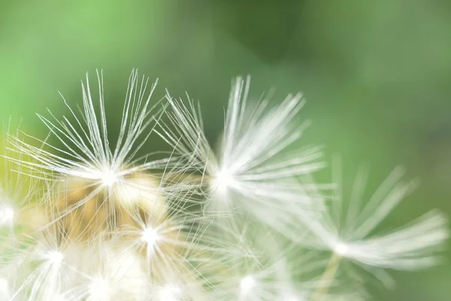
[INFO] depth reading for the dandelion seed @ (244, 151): 47 millimeters
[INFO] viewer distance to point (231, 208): 45 millimeters
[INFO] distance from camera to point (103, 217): 43 millimeters
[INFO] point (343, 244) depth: 48 millimeters
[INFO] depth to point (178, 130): 45 millimeters
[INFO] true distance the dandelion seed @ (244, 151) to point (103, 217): 10 millimeters
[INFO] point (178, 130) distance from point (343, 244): 12 millimeters
